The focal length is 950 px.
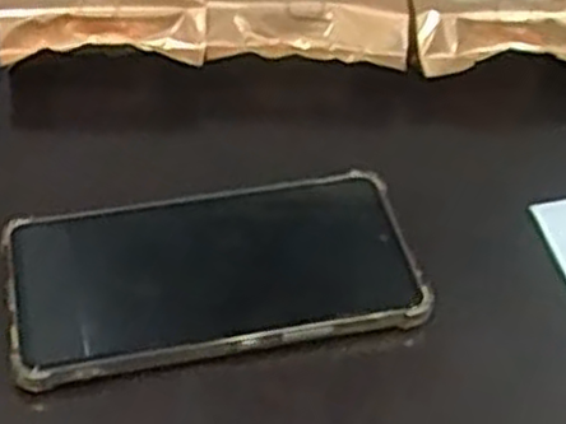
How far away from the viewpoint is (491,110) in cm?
47.8

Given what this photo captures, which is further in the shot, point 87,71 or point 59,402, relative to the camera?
point 87,71

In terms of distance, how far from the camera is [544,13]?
0.463 m

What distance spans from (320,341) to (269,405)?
0.036m

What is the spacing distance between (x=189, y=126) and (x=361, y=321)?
15.3cm

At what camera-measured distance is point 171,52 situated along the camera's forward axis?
448mm

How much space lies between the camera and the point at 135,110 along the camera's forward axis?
46.4cm

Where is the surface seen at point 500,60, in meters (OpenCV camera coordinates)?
(0.104, -0.073, 0.460)

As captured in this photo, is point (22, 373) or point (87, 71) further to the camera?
point (87, 71)

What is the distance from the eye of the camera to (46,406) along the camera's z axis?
0.350m

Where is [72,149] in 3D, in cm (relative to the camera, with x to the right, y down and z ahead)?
(-10.5, -3.1, 47.0)

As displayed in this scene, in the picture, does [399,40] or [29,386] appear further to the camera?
[399,40]

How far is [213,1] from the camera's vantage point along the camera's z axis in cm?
45.2

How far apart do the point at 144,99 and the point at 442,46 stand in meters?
0.147

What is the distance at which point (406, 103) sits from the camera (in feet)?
1.546

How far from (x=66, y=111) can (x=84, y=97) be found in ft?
0.040

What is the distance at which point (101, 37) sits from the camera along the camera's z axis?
1.461 ft

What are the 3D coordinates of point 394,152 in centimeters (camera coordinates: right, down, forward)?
(5.8, -3.1, 49.4)

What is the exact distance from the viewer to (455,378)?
367 millimetres

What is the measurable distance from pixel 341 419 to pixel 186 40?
19.6 cm

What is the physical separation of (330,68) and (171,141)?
0.286 ft
